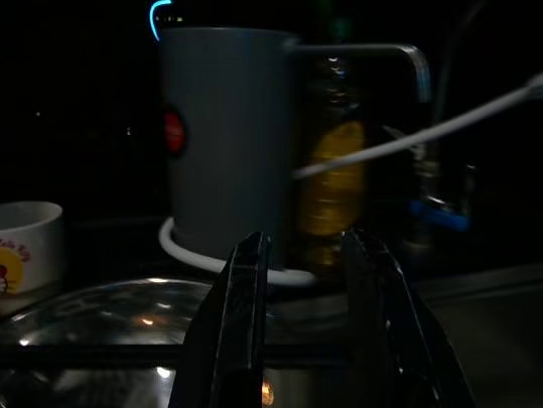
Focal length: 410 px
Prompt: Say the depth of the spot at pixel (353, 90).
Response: Approximately 41.9 cm

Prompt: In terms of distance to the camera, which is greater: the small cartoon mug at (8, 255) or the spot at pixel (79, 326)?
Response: The small cartoon mug at (8, 255)

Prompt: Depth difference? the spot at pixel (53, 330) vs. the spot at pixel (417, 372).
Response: Approximately 14.9 cm

